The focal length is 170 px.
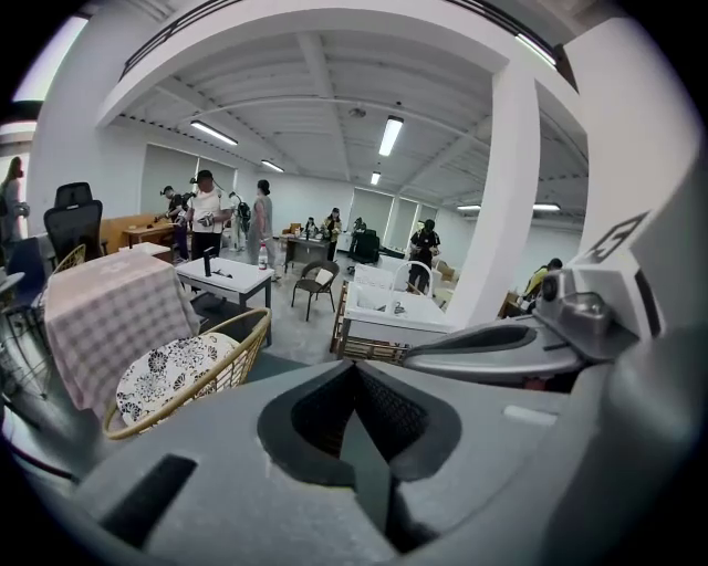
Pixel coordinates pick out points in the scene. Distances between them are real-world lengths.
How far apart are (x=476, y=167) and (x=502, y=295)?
334.7cm

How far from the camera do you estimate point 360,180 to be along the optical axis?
15.544 ft

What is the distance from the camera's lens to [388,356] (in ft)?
5.350

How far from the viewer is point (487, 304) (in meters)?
0.818

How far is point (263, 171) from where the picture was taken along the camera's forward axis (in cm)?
479.3

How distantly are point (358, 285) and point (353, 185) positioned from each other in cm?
462.1

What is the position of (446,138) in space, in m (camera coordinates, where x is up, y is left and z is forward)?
(2.273, -1.479, 2.006)

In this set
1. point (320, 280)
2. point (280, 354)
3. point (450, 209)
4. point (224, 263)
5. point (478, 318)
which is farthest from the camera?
point (450, 209)

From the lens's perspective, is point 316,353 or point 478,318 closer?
point 478,318

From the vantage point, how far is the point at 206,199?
147.1 cm

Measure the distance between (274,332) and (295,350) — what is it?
0.365 metres

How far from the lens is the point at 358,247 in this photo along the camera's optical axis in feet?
14.065

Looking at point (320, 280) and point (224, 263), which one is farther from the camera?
point (320, 280)

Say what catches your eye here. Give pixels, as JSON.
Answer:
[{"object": "chair", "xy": [178, 371]}]

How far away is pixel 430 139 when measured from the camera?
2.198 metres

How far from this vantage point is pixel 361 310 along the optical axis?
937mm

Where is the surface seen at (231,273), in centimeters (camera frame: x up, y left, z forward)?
(4.6, 94.2, 111.7)

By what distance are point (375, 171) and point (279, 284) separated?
3.486m
